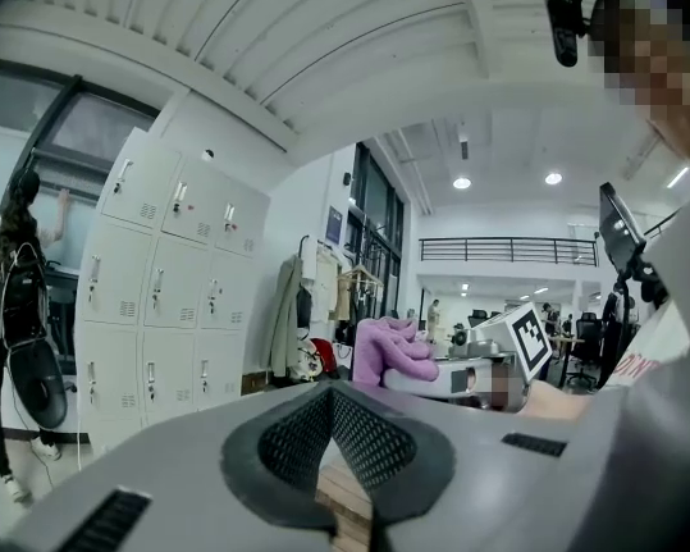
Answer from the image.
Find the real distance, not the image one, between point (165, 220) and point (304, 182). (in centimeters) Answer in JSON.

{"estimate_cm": 167.2}

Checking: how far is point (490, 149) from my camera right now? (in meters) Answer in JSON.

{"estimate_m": 3.442}

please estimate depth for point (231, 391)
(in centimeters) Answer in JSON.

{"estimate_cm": 100.6}

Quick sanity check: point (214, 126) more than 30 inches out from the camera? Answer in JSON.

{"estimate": true}

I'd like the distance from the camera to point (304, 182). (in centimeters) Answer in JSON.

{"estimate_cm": 210.9}

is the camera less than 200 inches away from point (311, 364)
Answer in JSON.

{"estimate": true}

